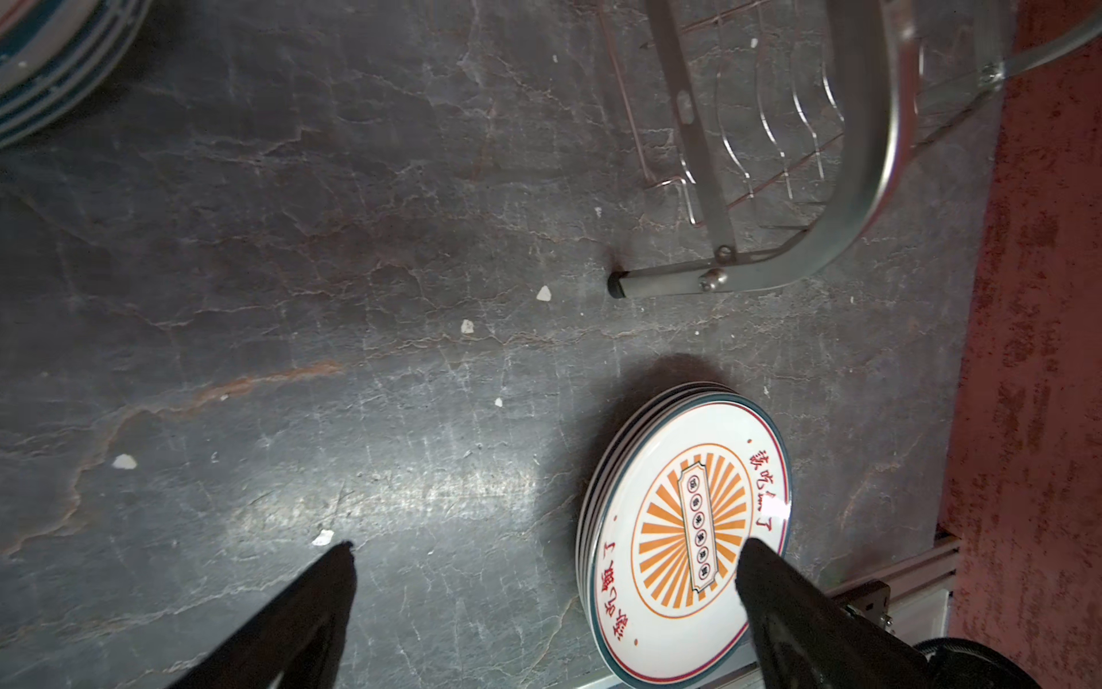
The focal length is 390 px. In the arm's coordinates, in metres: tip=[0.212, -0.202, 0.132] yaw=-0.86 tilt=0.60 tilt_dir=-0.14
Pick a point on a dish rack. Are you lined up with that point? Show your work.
Dish rack: at (782, 130)
Going straight down, the gripper lands at: (440, 426)
Error right in the image ≈ 0.269 m
Error up in the image ≈ 0.187 m
Image right, in the arm's axes = (cos(yaw), sin(yaw)) = (cos(-0.86), sin(-0.86)) = (0.652, -0.758)
Image up, in the arm's axes = (-sin(yaw), cos(yaw)) = (0.758, 0.652)
Move = error right × image right + error up × image up = 0.269 × (0.652, -0.758) + 0.187 × (0.758, 0.652) = (0.317, -0.082) m
Target = tip + move = (0.212, -0.202) + (0.317, -0.082) = (0.529, -0.284) m
Distance to move = √(0.317² + (-0.082)²) = 0.327 m
Lined up (within 0.02 m)? 0.327 ≥ 0.02, so no
